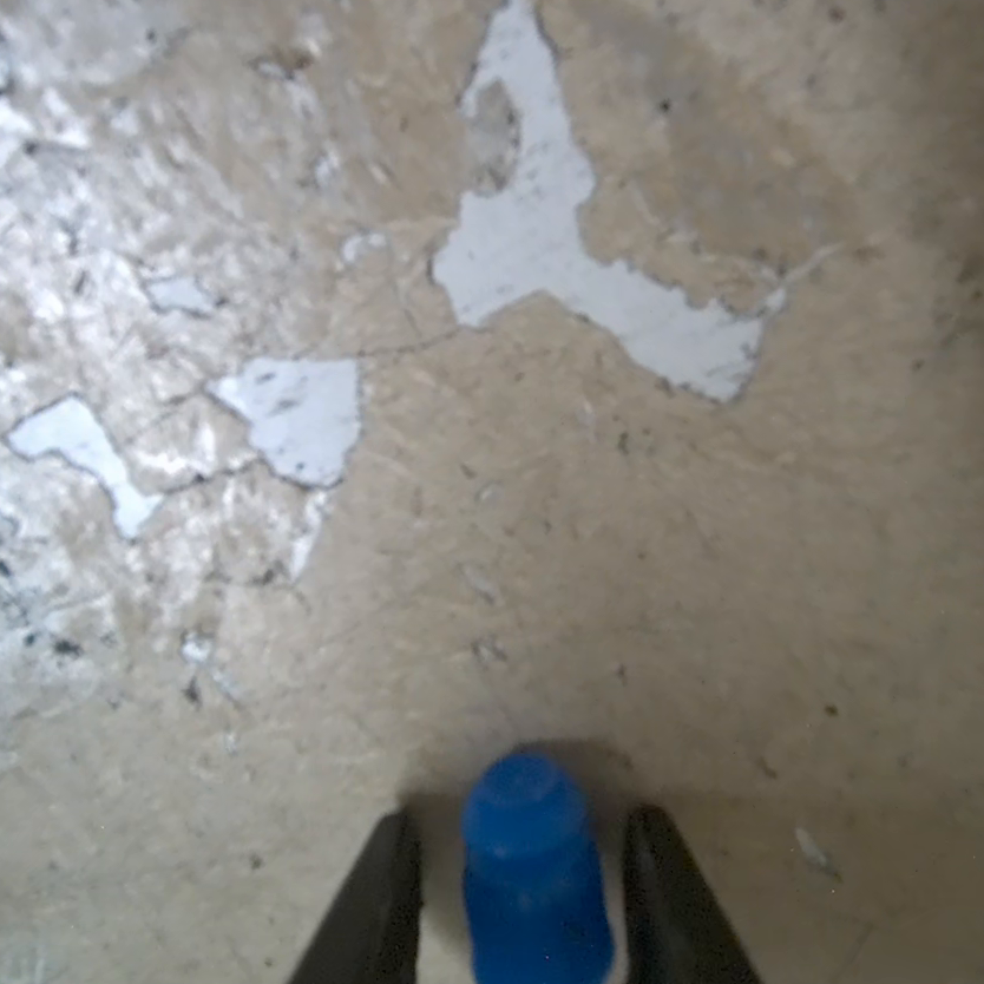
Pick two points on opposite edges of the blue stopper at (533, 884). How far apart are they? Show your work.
Real size ≈ 1.5 cm
Opposite edges: (464, 895), (602, 874)
Size in the image = √((602 − 464)² + (895 − 874)²) = 140 px
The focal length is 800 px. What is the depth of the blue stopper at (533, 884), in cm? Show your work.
Depth = focal length × real size / size in the image = 800 × 1.5 / 140 = 8.6 cm
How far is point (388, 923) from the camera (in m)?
0.075
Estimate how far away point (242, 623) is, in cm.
8.9
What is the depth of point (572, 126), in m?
0.076
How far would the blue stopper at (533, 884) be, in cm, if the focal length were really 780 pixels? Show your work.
Depth = focal length × real size / size in the image = 780 × 1.5 / 140 = 8.4 cm
